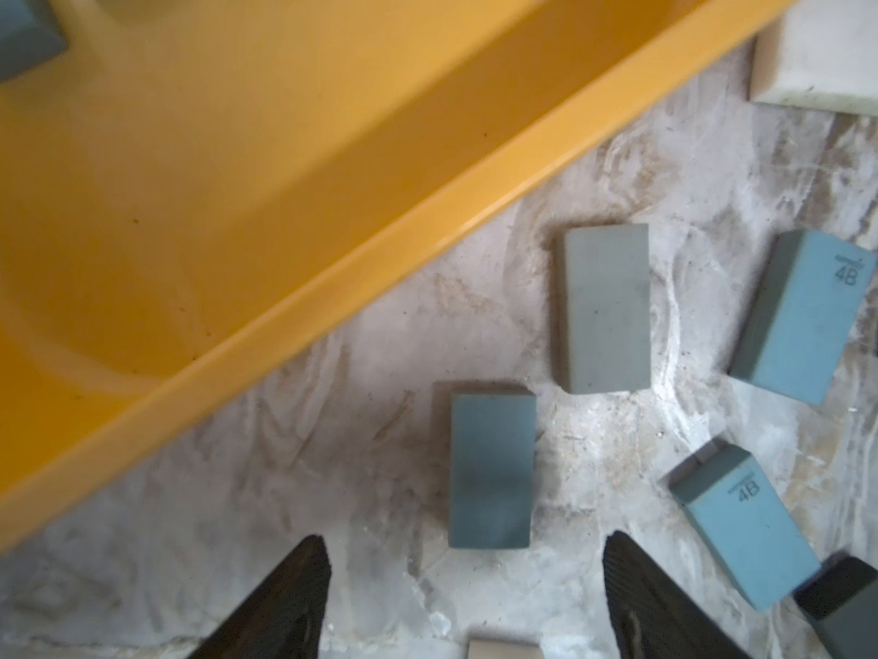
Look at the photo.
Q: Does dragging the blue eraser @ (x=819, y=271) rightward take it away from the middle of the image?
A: yes
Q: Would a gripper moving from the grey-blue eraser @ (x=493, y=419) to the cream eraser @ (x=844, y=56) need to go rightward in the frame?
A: yes
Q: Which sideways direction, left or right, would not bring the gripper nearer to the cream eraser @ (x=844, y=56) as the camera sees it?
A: left
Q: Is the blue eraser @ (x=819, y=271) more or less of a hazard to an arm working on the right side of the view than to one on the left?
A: more
